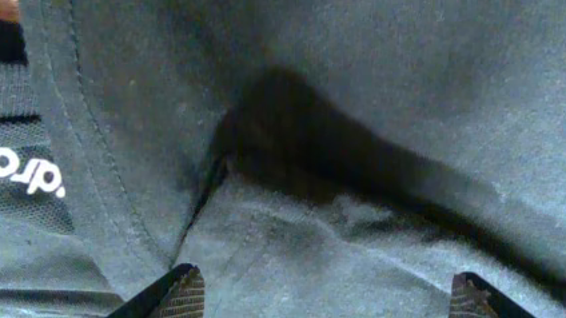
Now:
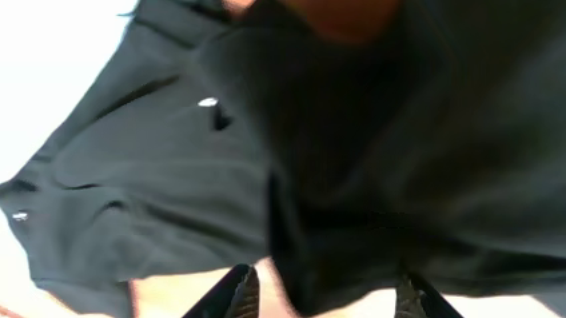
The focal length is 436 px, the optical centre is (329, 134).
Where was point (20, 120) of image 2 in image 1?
out of view
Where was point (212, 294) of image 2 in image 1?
on the gripper
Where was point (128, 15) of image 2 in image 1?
out of view
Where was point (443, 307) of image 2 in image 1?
on the gripper
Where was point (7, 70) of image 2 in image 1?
out of view
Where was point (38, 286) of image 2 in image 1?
out of view
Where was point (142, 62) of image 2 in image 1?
out of view
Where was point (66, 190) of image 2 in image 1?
out of view
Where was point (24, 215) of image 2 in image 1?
out of view
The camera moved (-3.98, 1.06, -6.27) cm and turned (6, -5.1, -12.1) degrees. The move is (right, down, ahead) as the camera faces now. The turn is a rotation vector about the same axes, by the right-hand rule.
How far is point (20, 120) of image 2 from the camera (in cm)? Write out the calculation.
Match in image 1: out of view, so can't triangulate
Depth by eye ≈ 23.7 cm
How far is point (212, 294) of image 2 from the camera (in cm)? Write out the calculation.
Match in image 1: it moves with the camera, so can't triangulate
Depth by eye ≈ 7.8 cm
